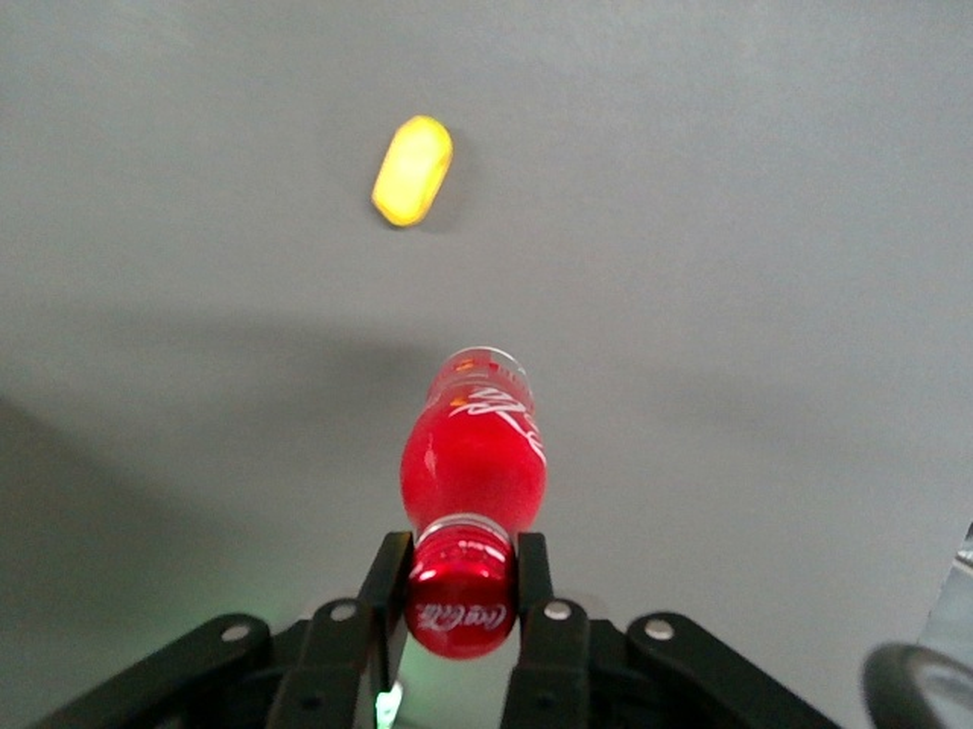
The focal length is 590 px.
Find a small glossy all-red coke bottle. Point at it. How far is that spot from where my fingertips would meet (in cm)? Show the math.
Where the fingertips would meet: at (456, 566), depth: about 15.5 cm
Small glossy all-red coke bottle: at (475, 467), depth: about 17.9 cm
Ahead = object depth - fingertip depth = 17.9 - 15.5 = 2.4 cm
Right of the fingertips: about 0.4 cm
Down from the fingertips: about -2.2 cm
Distance = sqrt(ahead^2 + right^2 + down^2) = sqrt(2.4^2 + 0.4^2 + (-2.2)^2) = 3.3 cm
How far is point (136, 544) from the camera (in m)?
0.58
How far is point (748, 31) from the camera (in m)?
0.45
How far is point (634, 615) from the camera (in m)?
0.64
